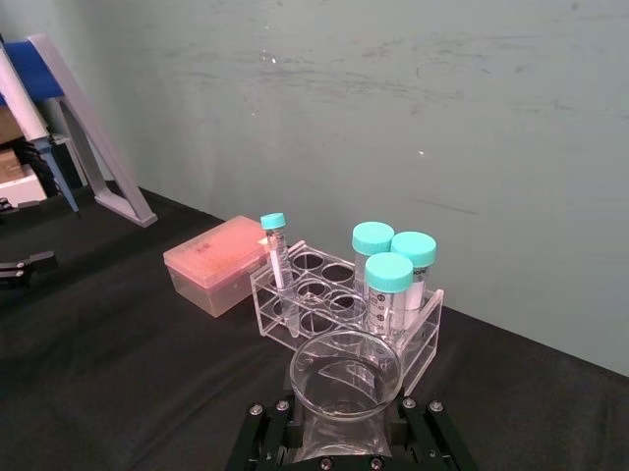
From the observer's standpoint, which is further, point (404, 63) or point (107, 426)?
point (404, 63)

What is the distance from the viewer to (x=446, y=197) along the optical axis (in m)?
0.67

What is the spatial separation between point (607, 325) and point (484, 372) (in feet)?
1.30

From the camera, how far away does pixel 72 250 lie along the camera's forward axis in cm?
56.2

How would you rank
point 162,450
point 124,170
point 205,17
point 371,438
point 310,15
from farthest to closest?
point 205,17 > point 310,15 > point 124,170 > point 162,450 > point 371,438

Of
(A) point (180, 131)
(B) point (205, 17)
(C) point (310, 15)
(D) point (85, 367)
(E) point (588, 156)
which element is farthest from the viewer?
(A) point (180, 131)

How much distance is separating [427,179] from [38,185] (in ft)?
4.96

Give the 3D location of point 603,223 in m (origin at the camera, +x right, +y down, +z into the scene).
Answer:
(0.406, -0.018, 0.536)

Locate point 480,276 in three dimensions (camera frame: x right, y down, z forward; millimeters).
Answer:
(300, 73, 696)

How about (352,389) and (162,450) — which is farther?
(162,450)

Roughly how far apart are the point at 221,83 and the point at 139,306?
62.2 cm

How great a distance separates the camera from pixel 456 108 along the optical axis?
591mm

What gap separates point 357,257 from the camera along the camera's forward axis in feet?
1.06

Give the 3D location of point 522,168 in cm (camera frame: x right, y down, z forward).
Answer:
(30.9, -10.1, 57.0)

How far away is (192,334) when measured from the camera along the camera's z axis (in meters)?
0.41

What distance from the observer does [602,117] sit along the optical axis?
484mm

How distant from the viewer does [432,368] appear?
1.152 ft

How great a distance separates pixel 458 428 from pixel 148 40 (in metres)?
1.09

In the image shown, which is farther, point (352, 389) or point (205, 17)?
point (205, 17)

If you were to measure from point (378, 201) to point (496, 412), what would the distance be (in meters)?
0.50

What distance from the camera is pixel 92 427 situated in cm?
32.8

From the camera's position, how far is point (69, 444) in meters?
0.32

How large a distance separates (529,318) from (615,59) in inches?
16.39
